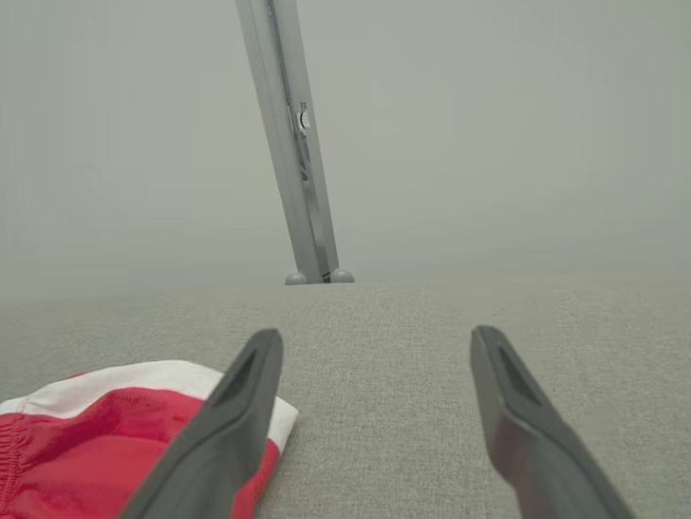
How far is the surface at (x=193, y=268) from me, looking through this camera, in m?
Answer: Somewhere near 0.821 metres.
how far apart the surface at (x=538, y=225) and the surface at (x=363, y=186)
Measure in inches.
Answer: The distance is about 10.3 inches.
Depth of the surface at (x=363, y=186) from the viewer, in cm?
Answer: It's about 70.7 centimetres away.
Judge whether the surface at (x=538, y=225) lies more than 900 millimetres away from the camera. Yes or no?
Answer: no
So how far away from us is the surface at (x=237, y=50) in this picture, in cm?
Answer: Around 65.2 centimetres.
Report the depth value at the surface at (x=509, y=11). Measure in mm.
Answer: 567 millimetres from the camera.
